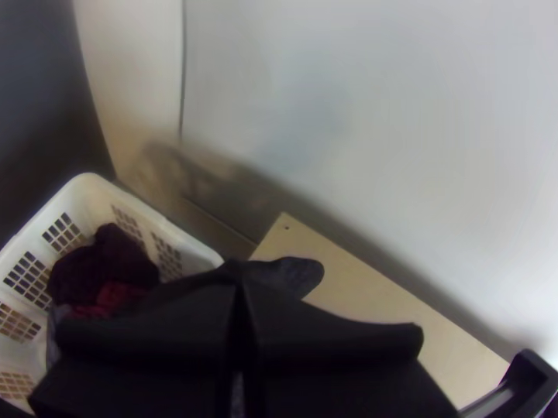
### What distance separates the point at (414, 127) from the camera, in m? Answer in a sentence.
I'd estimate 0.397 m.

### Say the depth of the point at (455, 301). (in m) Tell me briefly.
Roughly 0.578 m.

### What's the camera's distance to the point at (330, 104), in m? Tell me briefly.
Around 0.451 m.

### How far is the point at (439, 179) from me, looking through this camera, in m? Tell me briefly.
Depth: 0.430 m.

